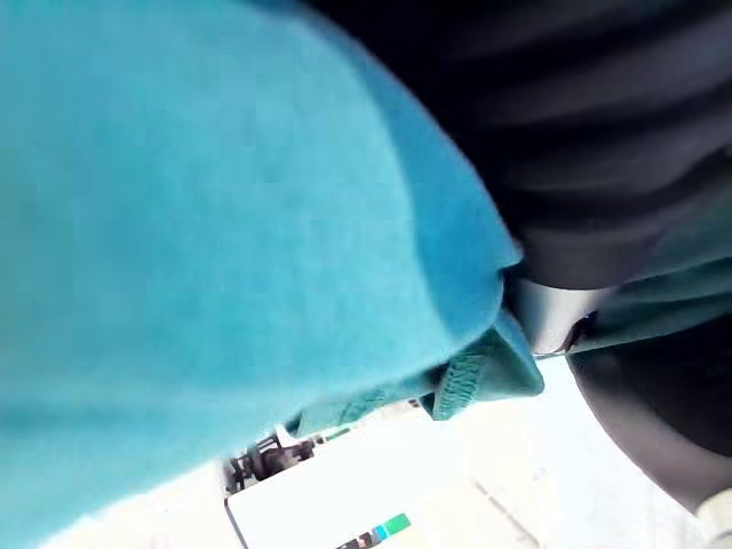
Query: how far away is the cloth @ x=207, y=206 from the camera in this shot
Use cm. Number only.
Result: 4.2
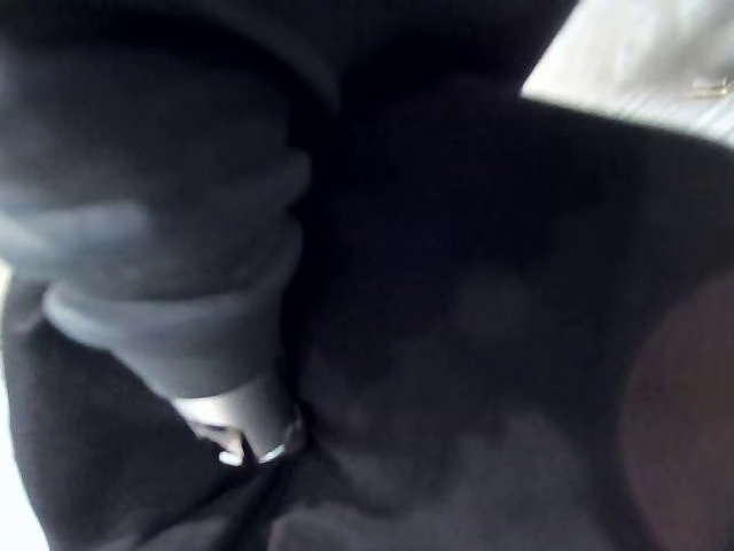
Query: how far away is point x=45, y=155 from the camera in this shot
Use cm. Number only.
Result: 4.2
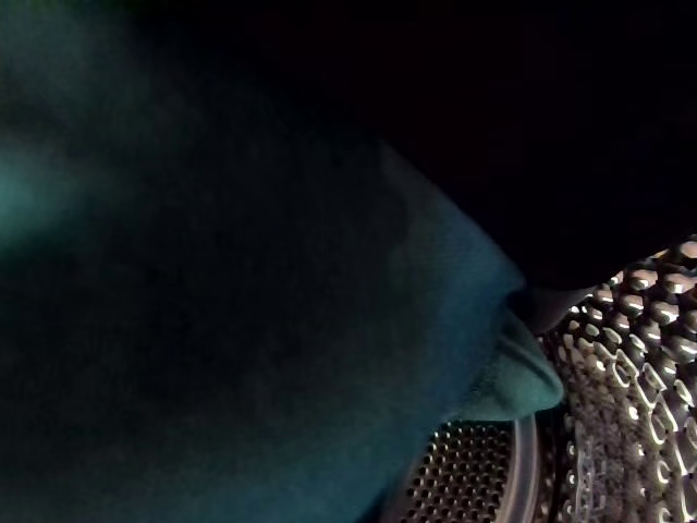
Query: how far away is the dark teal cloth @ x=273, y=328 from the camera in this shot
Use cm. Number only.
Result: 6.3
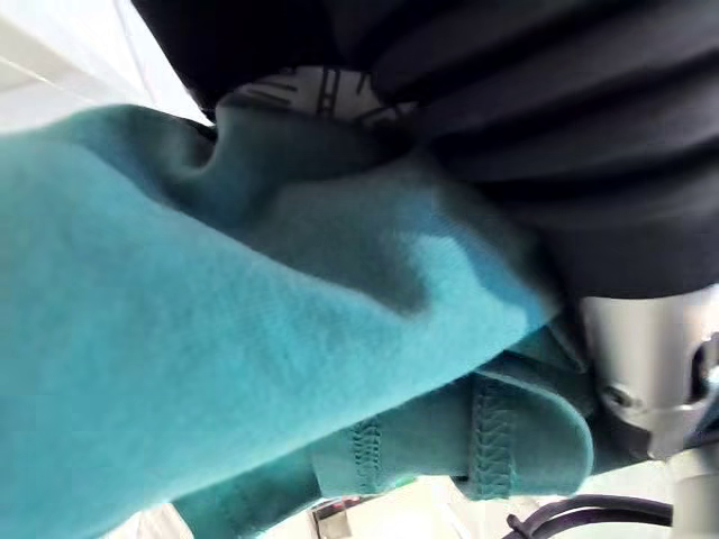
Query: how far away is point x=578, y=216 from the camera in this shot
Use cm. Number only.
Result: 6.0
